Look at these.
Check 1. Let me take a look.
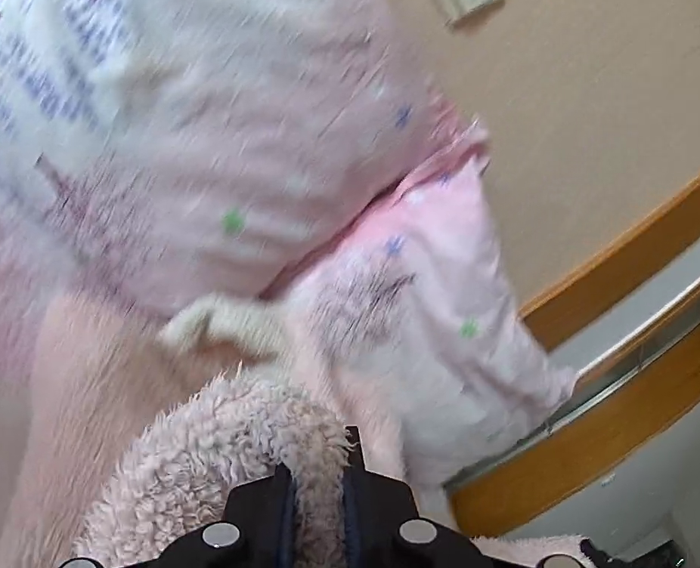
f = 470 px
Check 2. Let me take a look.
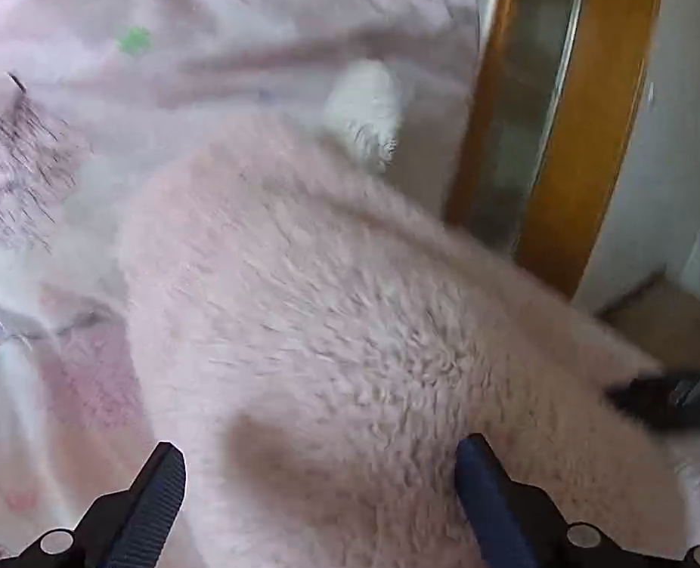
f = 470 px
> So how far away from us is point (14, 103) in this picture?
roughly 10 inches
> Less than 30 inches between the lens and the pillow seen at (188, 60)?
yes
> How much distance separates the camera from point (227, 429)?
roughly 5 inches
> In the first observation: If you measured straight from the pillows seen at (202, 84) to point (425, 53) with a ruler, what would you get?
roughly 11 inches
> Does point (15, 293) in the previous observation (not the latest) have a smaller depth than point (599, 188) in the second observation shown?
yes
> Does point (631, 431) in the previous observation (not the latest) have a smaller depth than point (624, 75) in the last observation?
no
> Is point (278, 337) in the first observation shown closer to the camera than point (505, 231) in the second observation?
yes
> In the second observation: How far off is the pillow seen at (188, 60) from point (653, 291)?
roughly 119 inches
